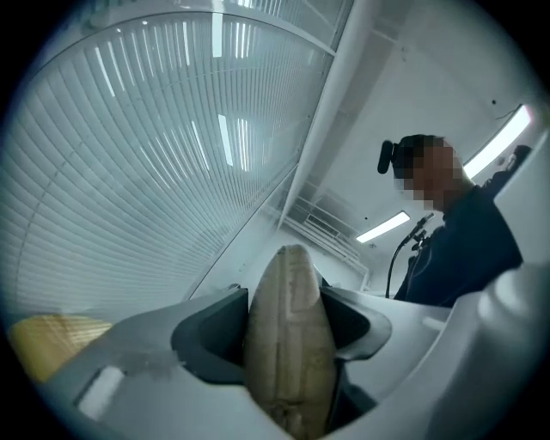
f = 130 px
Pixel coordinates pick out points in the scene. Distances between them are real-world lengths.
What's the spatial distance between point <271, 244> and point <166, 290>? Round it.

about 10 ft

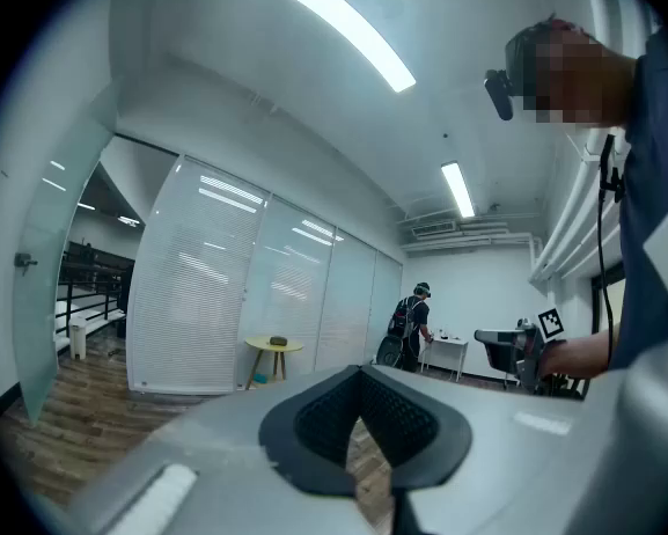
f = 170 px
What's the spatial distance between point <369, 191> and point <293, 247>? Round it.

about 7 ft

